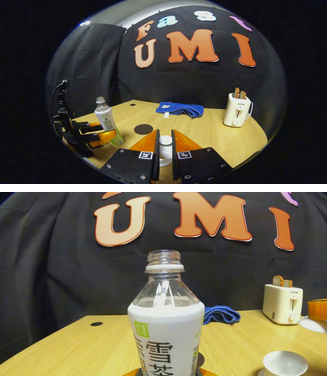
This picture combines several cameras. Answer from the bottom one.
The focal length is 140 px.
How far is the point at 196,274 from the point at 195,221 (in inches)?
10.98

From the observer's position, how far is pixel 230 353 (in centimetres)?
25.6

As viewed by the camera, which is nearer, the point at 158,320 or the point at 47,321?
the point at 158,320

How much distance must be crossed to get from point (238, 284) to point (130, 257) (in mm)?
486

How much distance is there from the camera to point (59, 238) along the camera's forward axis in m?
0.637

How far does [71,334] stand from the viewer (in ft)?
1.328

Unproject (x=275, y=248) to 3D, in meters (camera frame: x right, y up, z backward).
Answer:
(0.521, 0.227, -0.504)

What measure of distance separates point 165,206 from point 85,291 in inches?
23.90

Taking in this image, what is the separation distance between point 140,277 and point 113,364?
0.428 m

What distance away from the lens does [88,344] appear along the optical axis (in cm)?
33.7

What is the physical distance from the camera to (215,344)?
313 mm

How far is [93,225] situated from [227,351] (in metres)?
0.810

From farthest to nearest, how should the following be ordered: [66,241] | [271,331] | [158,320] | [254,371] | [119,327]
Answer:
1. [66,241]
2. [119,327]
3. [271,331]
4. [254,371]
5. [158,320]

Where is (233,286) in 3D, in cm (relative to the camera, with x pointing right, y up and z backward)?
(30.7, -0.2, -57.0)

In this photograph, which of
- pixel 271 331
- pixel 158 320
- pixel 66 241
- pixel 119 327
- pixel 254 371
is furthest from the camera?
pixel 66 241

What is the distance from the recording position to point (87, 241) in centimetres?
62.3

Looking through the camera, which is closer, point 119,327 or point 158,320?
point 158,320

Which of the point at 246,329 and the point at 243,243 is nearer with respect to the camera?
the point at 246,329

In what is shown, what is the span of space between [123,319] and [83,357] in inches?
12.29

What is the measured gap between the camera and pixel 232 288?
0.572m

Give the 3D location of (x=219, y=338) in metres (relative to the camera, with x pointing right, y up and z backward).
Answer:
(0.156, -0.168, -0.343)

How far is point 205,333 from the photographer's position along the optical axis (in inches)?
15.42

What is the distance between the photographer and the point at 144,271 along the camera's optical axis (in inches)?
23.70
